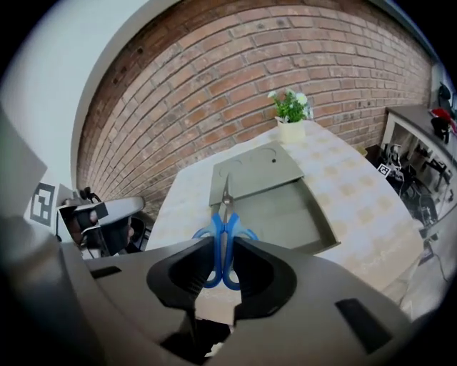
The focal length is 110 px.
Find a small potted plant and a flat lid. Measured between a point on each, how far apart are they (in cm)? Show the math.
Small potted plant: pixel (292, 115), depth: about 30.0 cm
Flat lid: pixel (253, 172), depth: about 27.9 cm
Gap across the image: about 25.4 cm
Depth gap = 30.0 - 27.9 = 2.1 cm
Total distance = sqrt(gap across the image^2 + depth gap^2) = sqrt(25.4^2 + 2.1^2) = 25.5 cm
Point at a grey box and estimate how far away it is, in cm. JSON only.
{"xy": [293, 215], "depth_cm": 20.5}
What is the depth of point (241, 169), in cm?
31.2
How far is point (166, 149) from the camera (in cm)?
53.6
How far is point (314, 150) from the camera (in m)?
0.289
